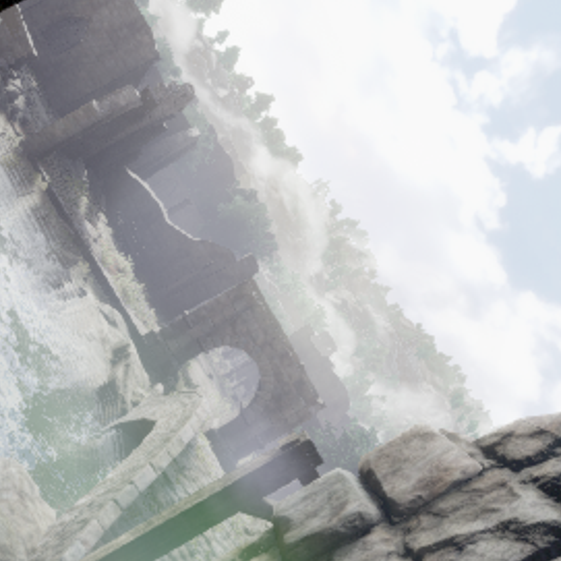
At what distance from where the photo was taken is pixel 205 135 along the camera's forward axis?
259 ft

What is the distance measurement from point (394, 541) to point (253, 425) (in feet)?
98.0

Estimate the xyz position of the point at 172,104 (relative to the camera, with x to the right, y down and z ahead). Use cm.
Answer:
(-581, -910, 3769)

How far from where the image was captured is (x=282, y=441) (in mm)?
5999

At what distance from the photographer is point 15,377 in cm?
2035

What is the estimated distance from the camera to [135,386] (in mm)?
25997

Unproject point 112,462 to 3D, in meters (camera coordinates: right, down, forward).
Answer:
(-5.61, 6.19, 21.49)

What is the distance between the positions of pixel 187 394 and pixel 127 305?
1273 centimetres

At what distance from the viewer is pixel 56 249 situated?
29.0 m

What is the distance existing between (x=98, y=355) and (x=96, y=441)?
14.8ft

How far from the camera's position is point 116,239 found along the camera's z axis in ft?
129

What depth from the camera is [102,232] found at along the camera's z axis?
117 feet

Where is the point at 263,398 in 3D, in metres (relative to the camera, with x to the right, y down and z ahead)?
(-0.83, 6.08, 32.49)

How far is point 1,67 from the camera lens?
104ft

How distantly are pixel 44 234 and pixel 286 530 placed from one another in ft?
90.3

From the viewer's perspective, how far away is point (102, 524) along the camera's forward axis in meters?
12.2

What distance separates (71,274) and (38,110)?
1149cm

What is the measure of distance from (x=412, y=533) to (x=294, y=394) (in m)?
30.0
